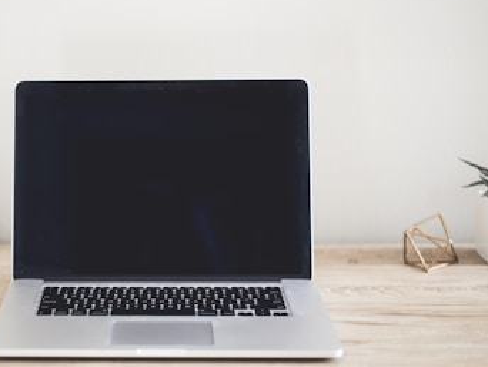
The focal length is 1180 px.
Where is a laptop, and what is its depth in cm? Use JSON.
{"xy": [161, 223], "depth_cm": 140.7}
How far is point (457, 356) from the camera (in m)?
1.21
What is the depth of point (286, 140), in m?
1.40
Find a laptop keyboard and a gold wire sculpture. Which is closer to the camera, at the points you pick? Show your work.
Laptop keyboard: at (163, 303), depth ~ 133.3 cm
Gold wire sculpture: at (428, 244), depth ~ 156.5 cm
Compare the depths: 133.3 < 156.5
Closer: laptop keyboard
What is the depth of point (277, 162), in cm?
140.0
